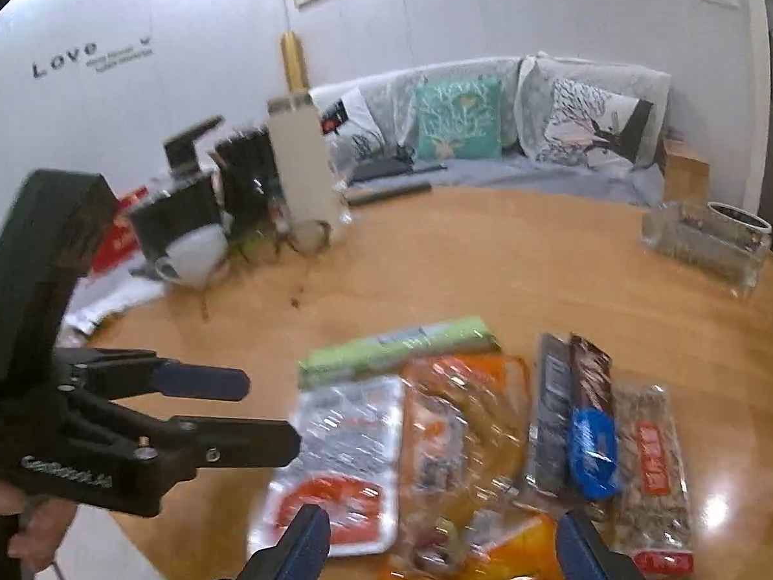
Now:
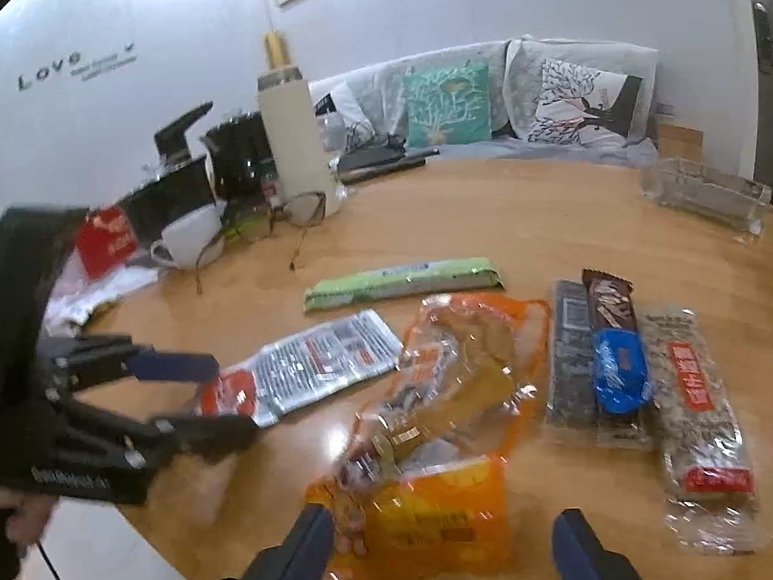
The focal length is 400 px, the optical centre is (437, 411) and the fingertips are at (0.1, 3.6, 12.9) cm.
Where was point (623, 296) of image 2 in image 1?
[605, 375]
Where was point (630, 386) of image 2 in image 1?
[601, 472]
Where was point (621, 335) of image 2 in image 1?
[601, 419]
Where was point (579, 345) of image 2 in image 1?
[560, 413]
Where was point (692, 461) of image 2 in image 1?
[641, 545]
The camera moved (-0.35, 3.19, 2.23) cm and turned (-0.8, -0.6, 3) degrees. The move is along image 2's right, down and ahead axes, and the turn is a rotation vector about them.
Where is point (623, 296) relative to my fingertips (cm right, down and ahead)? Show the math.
Same point in image 1: (605, 375)
Lens distortion: too large to triangulate
Estimated depth ≈ 18.7 cm
Right of the camera ≈ 9.7 cm
Down from the camera ≈ -6.0 cm
Offset = (right, down, depth) - fingertips = (9.7, -6.0, 18.7) - (0.1, 3.6, 12.9) = (9.6, -9.6, 5.8) cm
Between the fingers? no
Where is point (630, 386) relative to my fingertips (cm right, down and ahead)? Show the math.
Same point in image 1: (601, 472)
Lens distortion: too large to triangulate
Estimated depth ≈ 14.6 cm
Right of the camera ≈ 7.7 cm
Down from the camera ≈ -1.0 cm
Offset = (right, down, depth) - fingertips = (7.7, -1.0, 14.6) - (0.1, 3.6, 12.9) = (7.6, -4.6, 1.7) cm
Between the fingers? no
